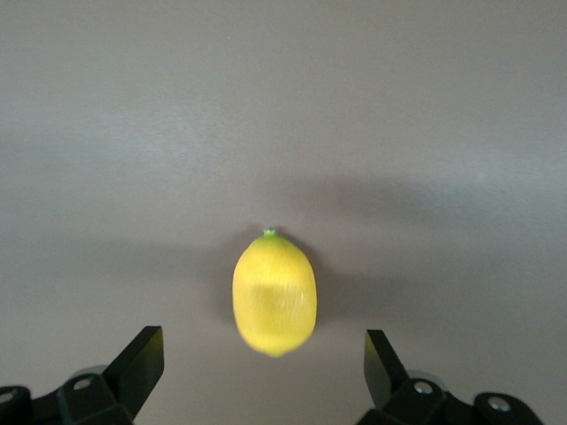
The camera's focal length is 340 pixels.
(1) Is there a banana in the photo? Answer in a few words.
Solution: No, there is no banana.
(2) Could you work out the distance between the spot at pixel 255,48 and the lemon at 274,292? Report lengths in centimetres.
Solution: About 18.5 cm.
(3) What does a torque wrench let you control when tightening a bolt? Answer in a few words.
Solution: How tightly it is turned
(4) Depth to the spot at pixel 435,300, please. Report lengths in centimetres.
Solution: It's 29.1 cm away.
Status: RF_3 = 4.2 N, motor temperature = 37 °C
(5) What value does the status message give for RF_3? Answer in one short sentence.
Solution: RF_3 is 4.2 N.
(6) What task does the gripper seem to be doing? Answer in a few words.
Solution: Reaching to pick up a lemon
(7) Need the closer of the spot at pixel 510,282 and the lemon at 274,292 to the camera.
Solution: The lemon at 274,292 is closer.
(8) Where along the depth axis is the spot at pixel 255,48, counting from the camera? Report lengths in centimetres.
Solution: It's roughly 26.4 cm from the lens.
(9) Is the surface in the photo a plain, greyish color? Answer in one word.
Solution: Yes
